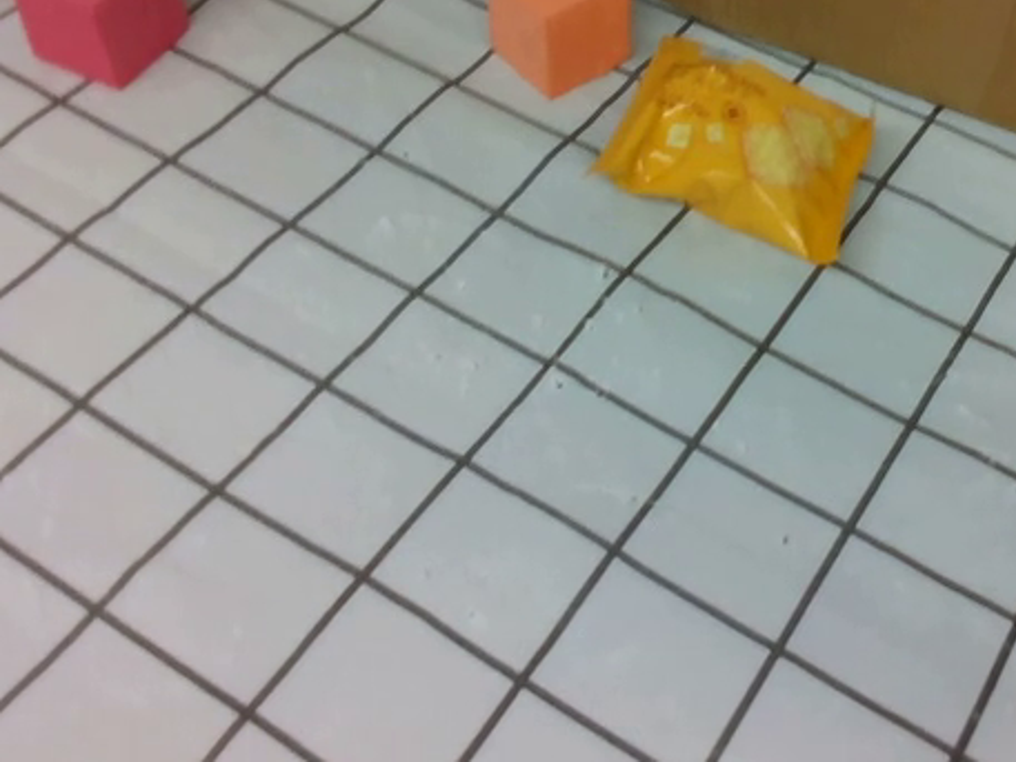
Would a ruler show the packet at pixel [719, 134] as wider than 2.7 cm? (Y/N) Y
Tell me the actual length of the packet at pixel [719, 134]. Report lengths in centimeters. I'd say 7.3 cm.
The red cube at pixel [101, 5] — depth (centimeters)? 40.4 cm.
